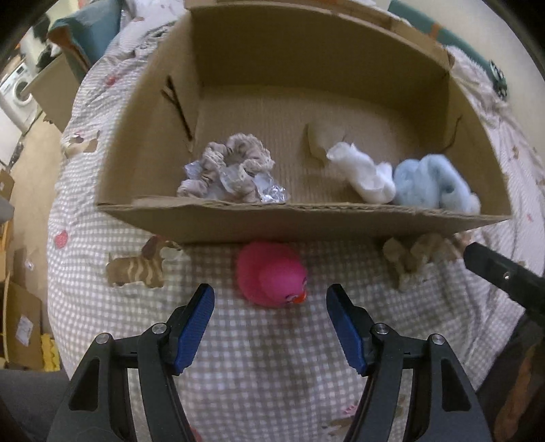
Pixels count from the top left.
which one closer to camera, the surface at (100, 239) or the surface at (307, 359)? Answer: Going with the surface at (307, 359).
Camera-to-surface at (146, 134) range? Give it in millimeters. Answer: 86 millimeters from the camera.
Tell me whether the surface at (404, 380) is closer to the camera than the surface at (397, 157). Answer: Yes
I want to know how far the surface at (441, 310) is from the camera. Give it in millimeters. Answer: Depth: 133 millimeters.
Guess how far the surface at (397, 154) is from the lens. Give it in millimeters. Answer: 193 millimeters.
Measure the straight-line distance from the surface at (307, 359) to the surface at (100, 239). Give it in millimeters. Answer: They're about 195 millimeters apart.
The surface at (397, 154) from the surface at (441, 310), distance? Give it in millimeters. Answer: Straight line: 170 millimeters.
